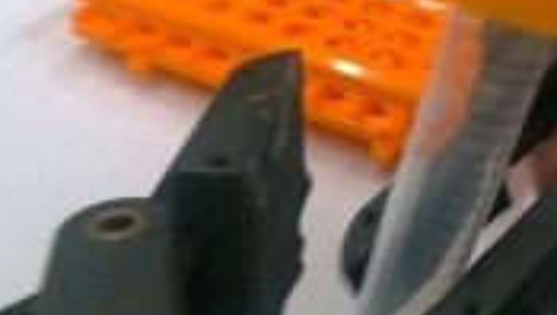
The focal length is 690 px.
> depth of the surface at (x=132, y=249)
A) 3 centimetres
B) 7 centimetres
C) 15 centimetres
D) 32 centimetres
B
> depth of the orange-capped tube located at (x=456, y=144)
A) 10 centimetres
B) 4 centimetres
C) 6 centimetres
A
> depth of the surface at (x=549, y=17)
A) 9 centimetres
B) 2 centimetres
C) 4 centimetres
A
